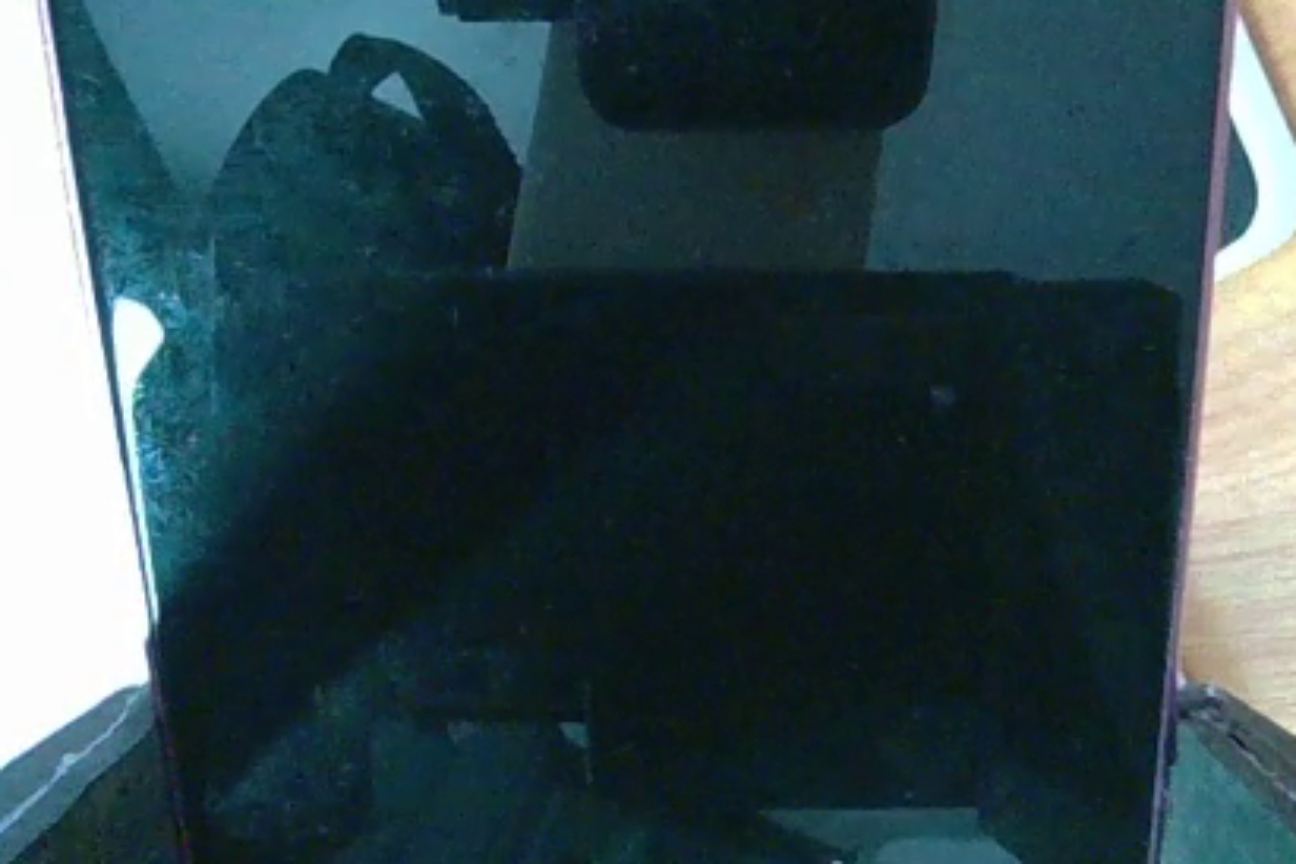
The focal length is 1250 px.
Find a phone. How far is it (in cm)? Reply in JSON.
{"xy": [657, 411], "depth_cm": 7.8}
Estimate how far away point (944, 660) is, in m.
0.081
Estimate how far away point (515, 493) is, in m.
0.079
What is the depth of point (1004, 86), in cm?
7.4
